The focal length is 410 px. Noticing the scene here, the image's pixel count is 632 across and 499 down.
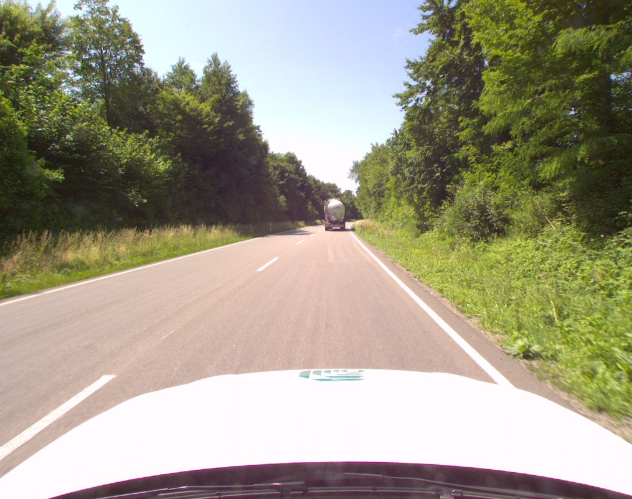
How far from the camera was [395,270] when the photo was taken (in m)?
11.6

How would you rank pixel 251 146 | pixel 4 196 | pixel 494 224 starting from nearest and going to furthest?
pixel 4 196
pixel 494 224
pixel 251 146

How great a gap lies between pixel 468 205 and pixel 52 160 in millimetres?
18579

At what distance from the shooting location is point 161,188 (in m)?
27.2

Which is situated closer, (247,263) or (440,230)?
(247,263)

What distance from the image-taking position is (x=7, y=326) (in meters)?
6.12

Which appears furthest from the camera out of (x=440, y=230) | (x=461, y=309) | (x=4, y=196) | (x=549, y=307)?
(x=440, y=230)

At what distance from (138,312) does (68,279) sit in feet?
15.9

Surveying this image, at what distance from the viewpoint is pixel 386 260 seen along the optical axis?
14429mm

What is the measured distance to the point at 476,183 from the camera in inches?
709

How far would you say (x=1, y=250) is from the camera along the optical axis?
42.2 feet

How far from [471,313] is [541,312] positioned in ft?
3.44

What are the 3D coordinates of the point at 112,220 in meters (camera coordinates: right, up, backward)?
(-10.54, 1.55, -21.27)

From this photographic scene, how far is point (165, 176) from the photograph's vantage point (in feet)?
88.6

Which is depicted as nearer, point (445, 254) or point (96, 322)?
point (96, 322)

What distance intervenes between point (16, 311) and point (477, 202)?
15260mm

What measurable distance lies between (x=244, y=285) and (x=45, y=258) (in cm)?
601

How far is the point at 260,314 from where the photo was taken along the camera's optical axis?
659 cm

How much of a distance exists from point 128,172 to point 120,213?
2343 millimetres

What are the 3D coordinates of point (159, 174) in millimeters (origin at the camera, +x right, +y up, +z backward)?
(-10439, 4988, -27088)

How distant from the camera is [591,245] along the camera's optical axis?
30.6 ft

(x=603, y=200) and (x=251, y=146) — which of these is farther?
(x=251, y=146)

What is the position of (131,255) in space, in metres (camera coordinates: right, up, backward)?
(-6.78, -0.18, -15.21)
